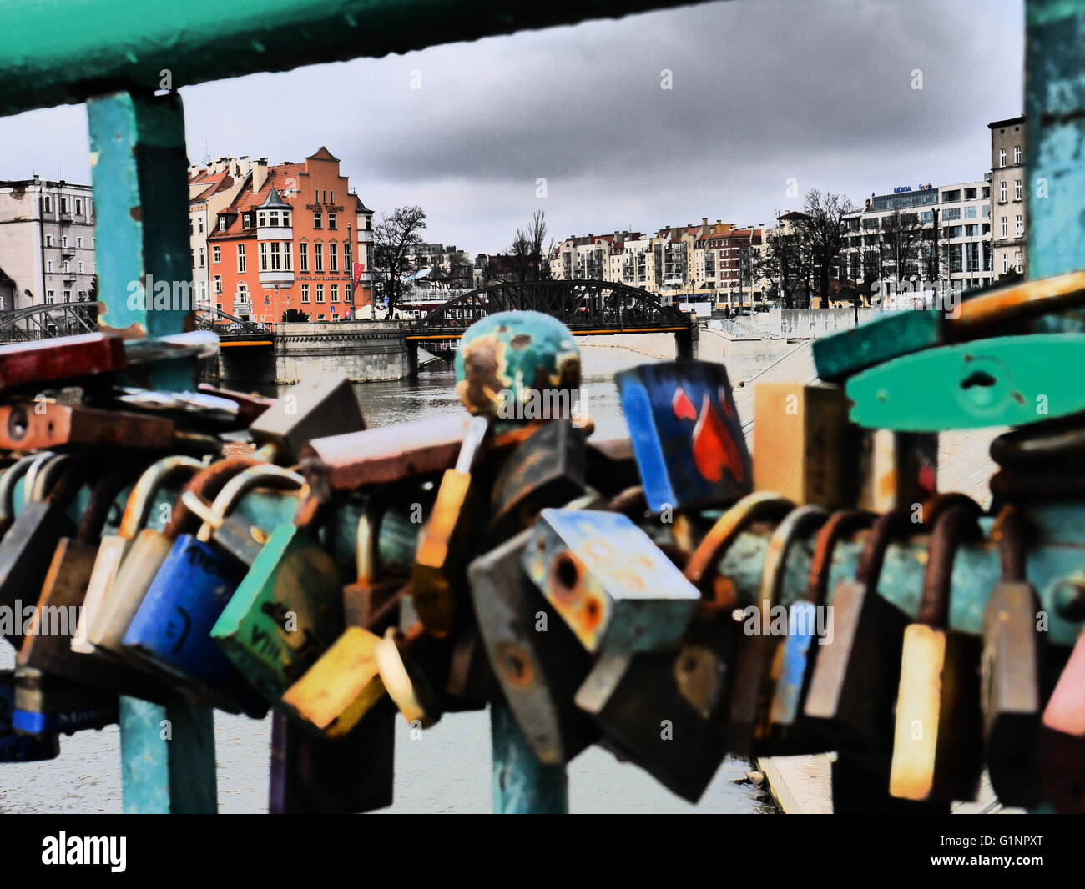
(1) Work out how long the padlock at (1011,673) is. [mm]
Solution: I'd put the padlock at (1011,673) at 84 mm.
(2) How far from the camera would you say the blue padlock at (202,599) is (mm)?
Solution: About 543 mm.
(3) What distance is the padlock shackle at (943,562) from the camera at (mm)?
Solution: 533 mm.
